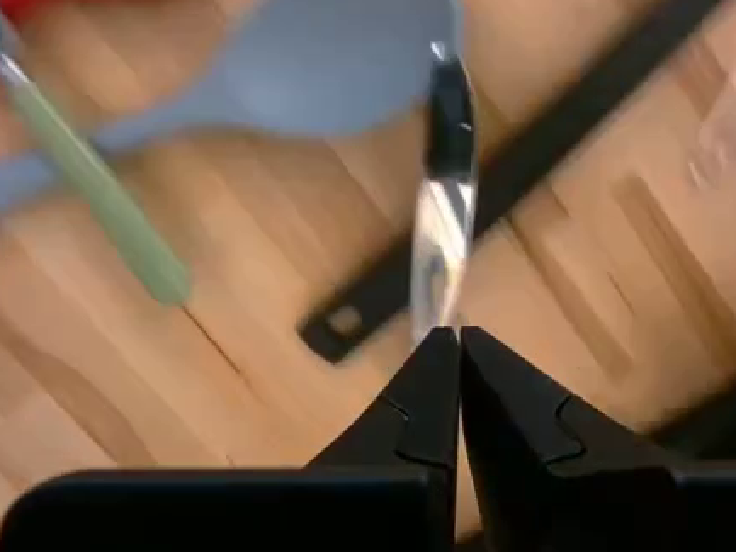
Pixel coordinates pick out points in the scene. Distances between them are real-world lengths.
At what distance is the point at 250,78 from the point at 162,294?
0.093 metres

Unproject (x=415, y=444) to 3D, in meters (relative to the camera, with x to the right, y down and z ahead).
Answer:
(0.006, 0.019, 0.063)

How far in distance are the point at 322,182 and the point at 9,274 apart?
0.479ft

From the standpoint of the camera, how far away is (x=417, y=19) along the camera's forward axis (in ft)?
0.585

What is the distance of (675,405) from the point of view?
0.725 ft

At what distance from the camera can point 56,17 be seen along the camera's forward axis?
0.215 m

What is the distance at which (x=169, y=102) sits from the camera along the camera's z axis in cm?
21.1

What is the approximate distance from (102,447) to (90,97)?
15.9 centimetres

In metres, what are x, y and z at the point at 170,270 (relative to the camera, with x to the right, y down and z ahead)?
(-0.078, -0.002, 0.226)

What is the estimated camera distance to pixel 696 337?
211 millimetres

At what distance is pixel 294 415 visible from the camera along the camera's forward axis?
250mm

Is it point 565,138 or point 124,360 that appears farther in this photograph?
point 124,360

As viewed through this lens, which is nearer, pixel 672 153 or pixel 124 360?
pixel 672 153

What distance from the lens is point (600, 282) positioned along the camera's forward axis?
8.30 inches

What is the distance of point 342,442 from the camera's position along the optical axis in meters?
0.064

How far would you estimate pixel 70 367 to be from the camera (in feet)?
0.856

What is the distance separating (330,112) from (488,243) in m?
0.078

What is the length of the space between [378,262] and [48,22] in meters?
0.155

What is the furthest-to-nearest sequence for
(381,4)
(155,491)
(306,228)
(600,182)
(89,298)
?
(89,298) > (306,228) > (600,182) > (381,4) > (155,491)

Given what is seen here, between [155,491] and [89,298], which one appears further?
[89,298]

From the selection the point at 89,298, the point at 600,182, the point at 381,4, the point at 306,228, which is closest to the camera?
the point at 381,4

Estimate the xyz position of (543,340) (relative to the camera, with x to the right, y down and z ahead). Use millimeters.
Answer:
(72, 26, 222)

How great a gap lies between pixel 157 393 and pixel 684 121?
24.5cm
